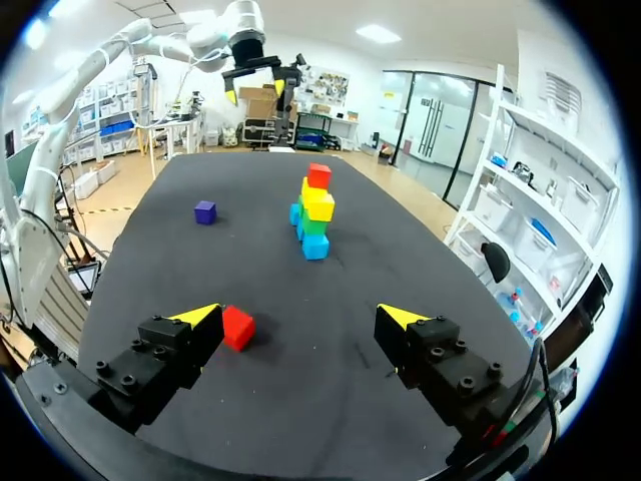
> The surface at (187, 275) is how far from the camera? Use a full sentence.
The surface at (187, 275) appears at a camera distance of 25.1 cm.
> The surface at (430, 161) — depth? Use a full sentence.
The camera is separated from the surface at (430, 161) by 330.9 cm.
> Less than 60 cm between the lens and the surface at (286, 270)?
yes
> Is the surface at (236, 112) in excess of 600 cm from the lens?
no
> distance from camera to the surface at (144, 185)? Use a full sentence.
In this image, the depth of the surface at (144, 185) is roughly 206.5 cm.
